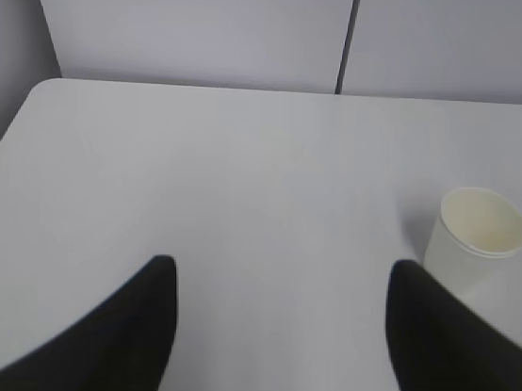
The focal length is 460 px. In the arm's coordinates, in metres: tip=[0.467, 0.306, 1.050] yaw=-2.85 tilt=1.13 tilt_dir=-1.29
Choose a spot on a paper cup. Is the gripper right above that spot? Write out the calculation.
Paper cup: pixel (481, 230)
Where the gripper would land: below the picture
Error right in the picture ≈ 0.194 m
Error up in the picture ≈ 0.199 m
Picture right, in the arm's axes = (cos(yaw), sin(yaw)) = (cos(-2.85), sin(-2.85)) = (-0.958, -0.287)
Picture up, in the arm's axes = (-sin(yaw), cos(yaw)) = (0.287, -0.958)
Move = error right × picture right + error up × picture up = 0.194 × (-0.958, -0.287) + 0.199 × (0.287, -0.958) = (-0.129, -0.246) m
New position = tip + move = (0.467, 0.306) + (-0.129, -0.246) = (0.338, 0.060) m
Distance to move = √((-0.129)² + (-0.246)²) = 0.278 m
Lined up (within 0.02 m)? 0.278 ≥ 0.02, so no
